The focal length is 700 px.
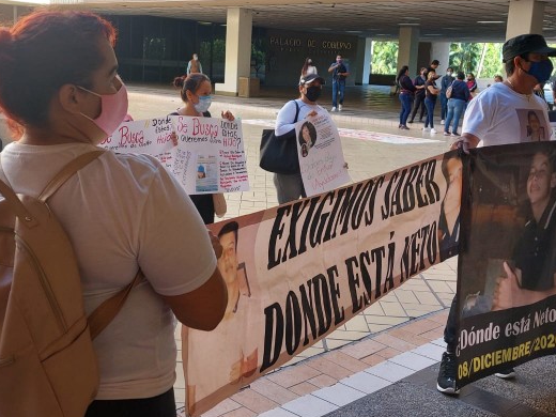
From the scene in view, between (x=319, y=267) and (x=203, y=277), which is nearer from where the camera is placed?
(x=203, y=277)

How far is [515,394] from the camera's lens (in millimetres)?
4090

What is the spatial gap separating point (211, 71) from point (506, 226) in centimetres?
3815

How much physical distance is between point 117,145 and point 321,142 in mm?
1707

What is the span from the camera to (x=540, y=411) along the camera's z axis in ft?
12.8

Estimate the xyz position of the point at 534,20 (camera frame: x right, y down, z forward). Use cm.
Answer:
(716, -525, 1960)

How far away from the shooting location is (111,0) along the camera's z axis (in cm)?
2773

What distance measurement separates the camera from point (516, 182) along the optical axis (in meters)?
3.89

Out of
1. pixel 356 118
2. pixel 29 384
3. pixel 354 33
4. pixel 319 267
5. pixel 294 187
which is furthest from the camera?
pixel 354 33

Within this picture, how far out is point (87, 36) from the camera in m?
1.55

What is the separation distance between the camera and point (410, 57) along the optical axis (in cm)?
3292

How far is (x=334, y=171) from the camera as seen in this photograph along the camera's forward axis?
577cm

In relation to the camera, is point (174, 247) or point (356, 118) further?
point (356, 118)

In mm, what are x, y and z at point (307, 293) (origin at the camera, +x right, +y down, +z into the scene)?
(134, 387, 3229)

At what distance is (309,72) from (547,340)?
10.2 feet

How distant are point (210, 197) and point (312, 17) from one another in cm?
2655

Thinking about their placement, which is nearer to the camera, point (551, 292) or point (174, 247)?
point (174, 247)

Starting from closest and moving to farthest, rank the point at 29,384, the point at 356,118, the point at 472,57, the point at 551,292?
the point at 29,384, the point at 551,292, the point at 356,118, the point at 472,57

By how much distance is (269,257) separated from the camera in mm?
2985

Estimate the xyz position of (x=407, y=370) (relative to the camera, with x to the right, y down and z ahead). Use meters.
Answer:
(0.79, 0.99, 4.34)

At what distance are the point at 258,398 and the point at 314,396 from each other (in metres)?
0.31

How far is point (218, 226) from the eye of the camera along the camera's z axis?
2667 mm

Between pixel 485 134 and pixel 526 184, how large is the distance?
19.1 inches
